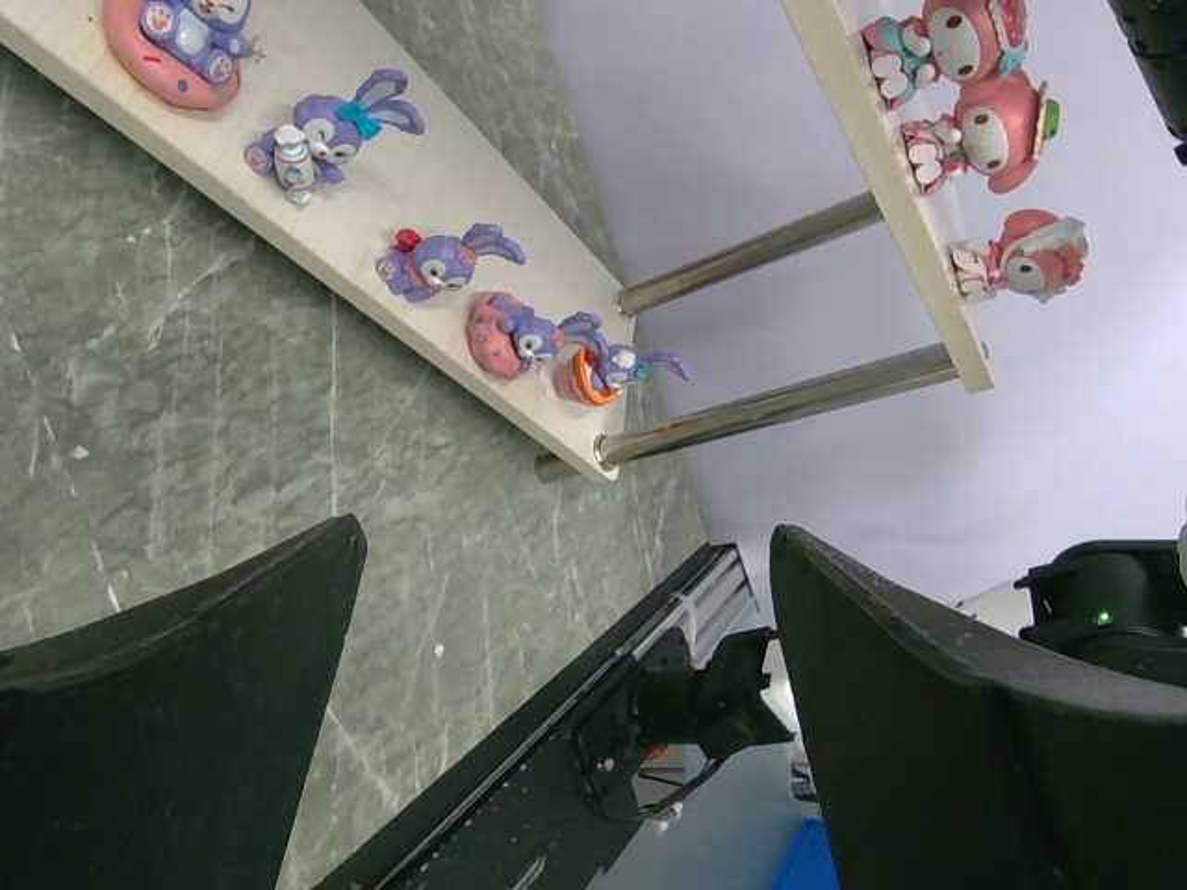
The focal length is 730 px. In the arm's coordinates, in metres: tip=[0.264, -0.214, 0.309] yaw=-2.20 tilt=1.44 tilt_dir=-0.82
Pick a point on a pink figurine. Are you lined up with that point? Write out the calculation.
Pink figurine: at (1035, 260)
Where the gripper would land if lowered straight down: (28, 667)
Offset right in the image ≈ 0.252 m
Offset up in the image ≈ 0.201 m
Image right, in the arm's axes = (cos(yaw), sin(yaw)) = (cos(-2.20), sin(-2.20)) = (-0.589, -0.808)
Image up, in the arm's axes = (-sin(yaw), cos(yaw)) = (0.808, -0.589)
Move = offset right × image right + offset up × image up = 0.252 × (-0.589, -0.808) + 0.201 × (0.808, -0.589) = (0.014, -0.322) m
Goal = tip + move = (0.264, -0.214) + (0.014, -0.322) = (0.278, -0.536) m
Distance to move = √(0.014² + (-0.322)²) = 0.322 m
Lined up (within 0.02 m)? 0.322 ≥ 0.02, so no
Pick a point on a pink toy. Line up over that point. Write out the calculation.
Pink toy: at (998, 128)
Where the gripper would land if lowered straight down: (28, 667)
Offset right in the image ≈ 0.169 m
Offset up in the image ≈ 0.215 m
Image right, in the arm's axes = (cos(yaw), sin(yaw)) = (cos(-2.20), sin(-2.20)) = (-0.589, -0.808)
Image up, in the arm's axes = (-sin(yaw), cos(yaw)) = (0.808, -0.589)
Move = offset right × image right + offset up × image up = 0.169 × (-0.589, -0.808) + 0.215 × (0.808, -0.589) = (0.074, -0.263) m
Goal = tip + move = (0.264, -0.214) + (0.074, -0.263) = (0.338, -0.477) m
Distance to move = √(0.074² + (-0.263)²) = 0.273 m
Lined up to begin with (within 0.02 m)? 0.273 ≥ 0.02, so no
